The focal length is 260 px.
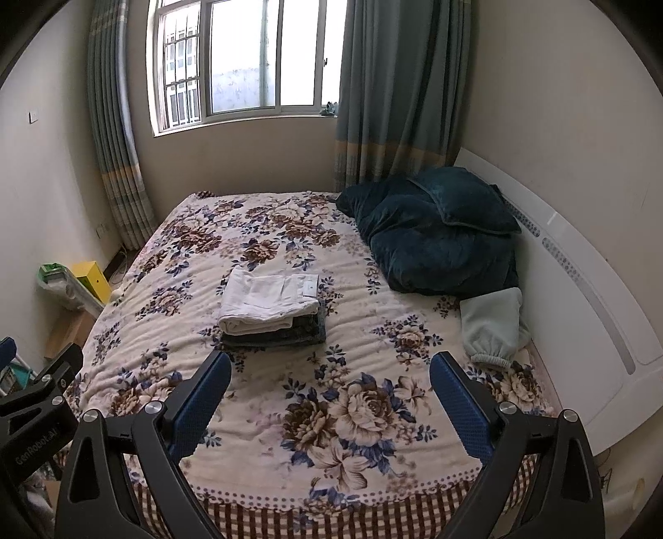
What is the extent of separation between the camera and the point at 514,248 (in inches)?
40.45

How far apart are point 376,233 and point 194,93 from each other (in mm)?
1856

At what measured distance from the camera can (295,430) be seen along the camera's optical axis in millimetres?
609

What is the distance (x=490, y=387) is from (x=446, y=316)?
34.3cm

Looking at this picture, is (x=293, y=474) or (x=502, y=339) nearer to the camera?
(x=293, y=474)

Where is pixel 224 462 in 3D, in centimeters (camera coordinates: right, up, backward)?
(-27.8, -48.5, -50.6)

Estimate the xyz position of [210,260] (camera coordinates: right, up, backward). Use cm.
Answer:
(-56.1, 9.8, -111.4)

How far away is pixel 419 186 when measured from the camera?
125.2cm

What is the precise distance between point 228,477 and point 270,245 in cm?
99.8

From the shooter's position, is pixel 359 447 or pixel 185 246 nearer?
pixel 359 447

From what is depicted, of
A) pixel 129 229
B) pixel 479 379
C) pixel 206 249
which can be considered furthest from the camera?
pixel 129 229

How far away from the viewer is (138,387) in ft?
2.04

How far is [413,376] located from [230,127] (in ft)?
6.23

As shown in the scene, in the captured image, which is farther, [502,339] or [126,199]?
[126,199]

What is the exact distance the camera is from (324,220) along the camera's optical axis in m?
1.36

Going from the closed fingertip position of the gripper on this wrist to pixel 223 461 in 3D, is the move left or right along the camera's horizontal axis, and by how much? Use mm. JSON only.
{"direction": "left", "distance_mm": 282}

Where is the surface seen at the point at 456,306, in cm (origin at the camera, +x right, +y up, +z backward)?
(54.5, -11.0, -98.0)

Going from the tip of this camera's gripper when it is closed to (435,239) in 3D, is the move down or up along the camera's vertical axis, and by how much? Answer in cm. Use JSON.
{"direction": "up", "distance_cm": 20.3}

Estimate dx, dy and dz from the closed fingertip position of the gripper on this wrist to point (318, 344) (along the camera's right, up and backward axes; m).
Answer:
(-0.034, -0.178, -0.705)

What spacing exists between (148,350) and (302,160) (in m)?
1.59

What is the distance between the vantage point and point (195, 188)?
1.80m

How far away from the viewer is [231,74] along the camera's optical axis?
52.58 inches

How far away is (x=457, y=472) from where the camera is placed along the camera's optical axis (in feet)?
1.64

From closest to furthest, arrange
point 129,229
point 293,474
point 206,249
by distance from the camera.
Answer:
1. point 293,474
2. point 206,249
3. point 129,229

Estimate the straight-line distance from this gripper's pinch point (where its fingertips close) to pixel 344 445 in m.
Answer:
0.62

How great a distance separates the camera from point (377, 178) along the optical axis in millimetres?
1686

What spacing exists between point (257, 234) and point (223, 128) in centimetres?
100.1
